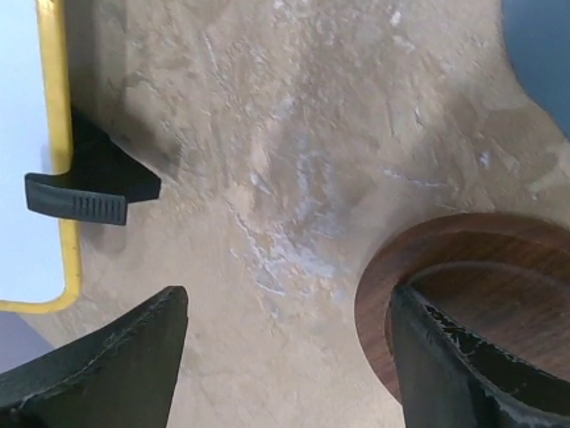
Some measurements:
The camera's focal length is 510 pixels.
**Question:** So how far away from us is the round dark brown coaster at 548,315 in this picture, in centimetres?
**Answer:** approx. 12.3 cm

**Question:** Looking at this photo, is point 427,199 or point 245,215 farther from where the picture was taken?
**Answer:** point 245,215

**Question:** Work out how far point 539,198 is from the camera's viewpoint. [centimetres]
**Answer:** approx. 11.9 cm

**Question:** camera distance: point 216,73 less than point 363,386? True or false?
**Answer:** true

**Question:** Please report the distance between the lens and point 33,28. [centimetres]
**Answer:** approx. 13.9 cm

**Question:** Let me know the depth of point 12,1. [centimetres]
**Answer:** approx. 13.4 cm

